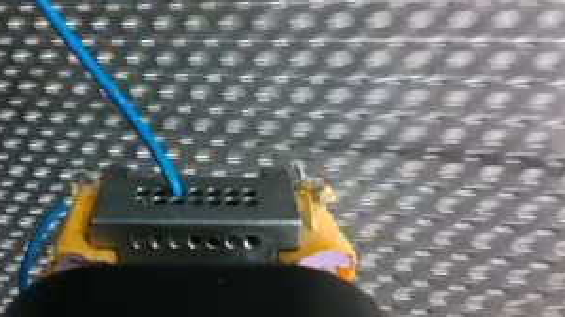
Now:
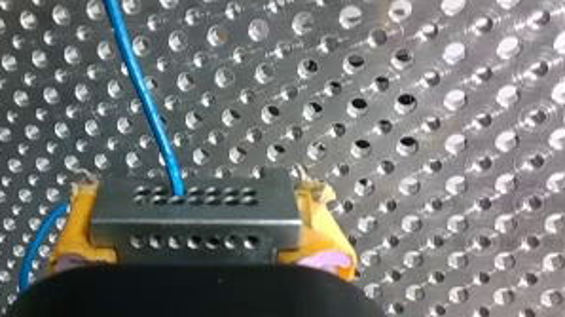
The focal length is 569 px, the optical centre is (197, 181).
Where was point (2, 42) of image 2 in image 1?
[8, 230]
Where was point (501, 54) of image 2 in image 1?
out of view
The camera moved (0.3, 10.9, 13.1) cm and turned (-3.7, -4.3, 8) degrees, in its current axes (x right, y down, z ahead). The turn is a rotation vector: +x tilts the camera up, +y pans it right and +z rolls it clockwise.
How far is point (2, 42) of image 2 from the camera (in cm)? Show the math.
Match in image 1: (8, 230)
Lens distortion: small
With the camera's turn undone = (8, 230) rotated by (3.7, 4.3, -8) degrees = (61, 215)
Parallax in y = 215 - 42 = 173 px
Pixels from centre = 215 - 181 = 34 px
Depth = (focal length * move down - pixels from centre * move ahead) / parallax = (569 * 10.9 - 34 * 13.1) / 173 = (6202.1 - 445.4) / 173 = 5756.7 / 173 = 33.3 cm
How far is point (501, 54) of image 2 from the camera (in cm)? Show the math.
Match in image 1: out of view, so can't triangulate
Estimated depth ~ 25.4 cm
